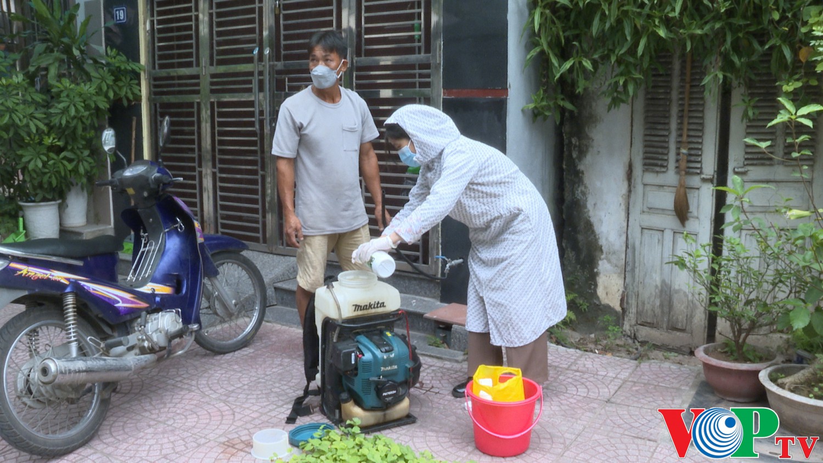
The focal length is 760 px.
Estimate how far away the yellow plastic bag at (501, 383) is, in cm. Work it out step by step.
Edge pixels: (472, 383), (523, 383)
True size ≈ 23.8 cm
Size in pixels = 523 - 472 = 51 px
Distance = focal length × true size / size in pixels = 760 × 23.8 / 51 = 354.7 cm
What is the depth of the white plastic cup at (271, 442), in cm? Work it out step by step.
Edge pixels: (252, 445), (290, 445)
True size ≈ 18.1 cm
Size in pixels = 290 - 252 = 38 px
Distance = focal length × true size / size in pixels = 760 × 18.1 / 38 = 362.0 cm
